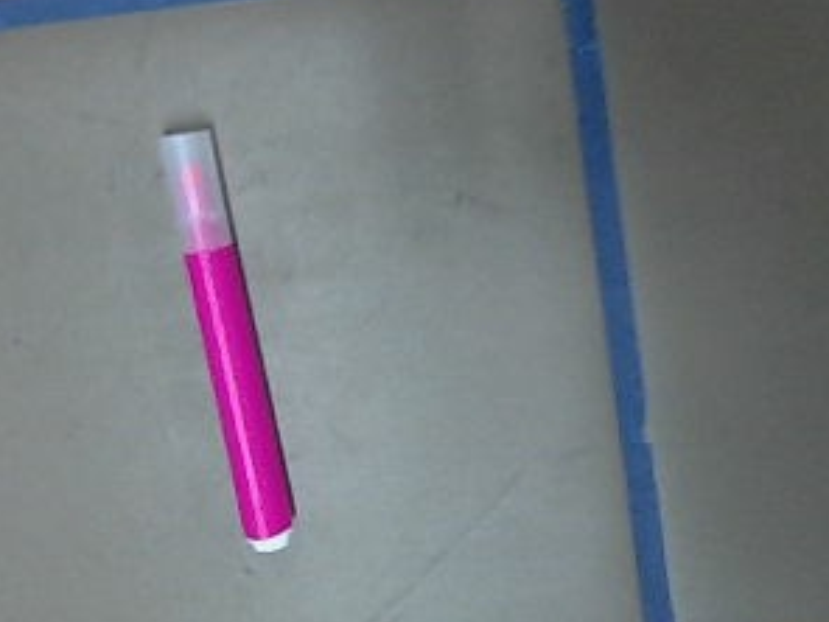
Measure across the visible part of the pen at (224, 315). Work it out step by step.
True size ≈ 13.4 cm
Edge pixels: (184, 131), (275, 550)
Size in the image = √((275 - 184)² + (550 - 131)²) = 429 px
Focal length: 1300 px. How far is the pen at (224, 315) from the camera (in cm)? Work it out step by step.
Depth = focal length · true size / size in the image = 1300 · 13.4 / 429 = 40.6 cm
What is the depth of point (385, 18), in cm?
38.7
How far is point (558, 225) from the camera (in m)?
0.403
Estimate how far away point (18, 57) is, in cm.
38.3
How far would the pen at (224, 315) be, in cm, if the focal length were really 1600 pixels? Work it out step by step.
Depth = focal length · true size / size in the image = 1600 · 13.4 / 429 = 50.0 cm
